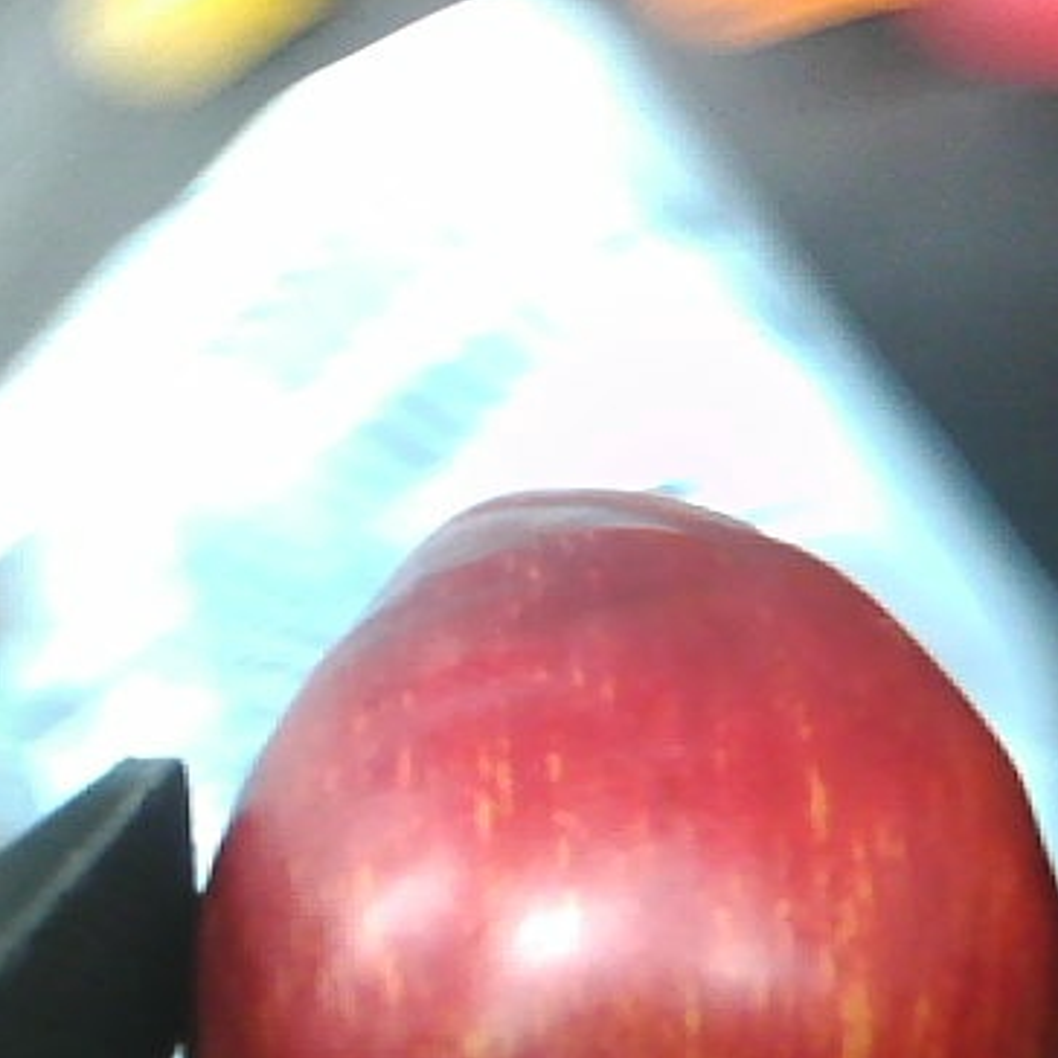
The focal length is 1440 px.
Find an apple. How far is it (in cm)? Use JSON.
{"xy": [635, 911], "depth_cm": 9.6}
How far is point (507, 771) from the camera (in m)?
0.10
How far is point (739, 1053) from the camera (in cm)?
9.4
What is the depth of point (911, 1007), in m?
0.10
